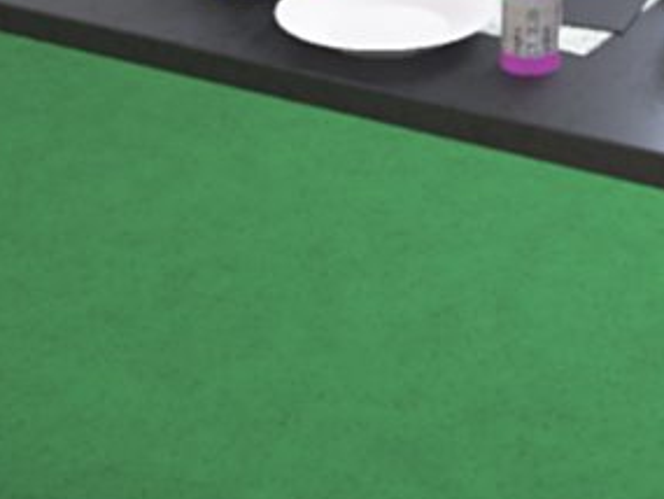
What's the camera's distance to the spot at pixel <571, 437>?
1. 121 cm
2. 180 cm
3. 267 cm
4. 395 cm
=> 2
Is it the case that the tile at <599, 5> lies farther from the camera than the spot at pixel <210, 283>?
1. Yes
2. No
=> 2
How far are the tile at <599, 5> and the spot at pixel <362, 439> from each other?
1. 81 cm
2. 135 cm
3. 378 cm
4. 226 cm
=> 1
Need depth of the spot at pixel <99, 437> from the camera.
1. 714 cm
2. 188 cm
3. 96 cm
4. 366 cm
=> 2
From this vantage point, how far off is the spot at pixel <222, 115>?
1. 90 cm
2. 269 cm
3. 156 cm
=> 2
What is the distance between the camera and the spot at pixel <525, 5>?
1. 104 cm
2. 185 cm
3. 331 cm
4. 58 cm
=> 1
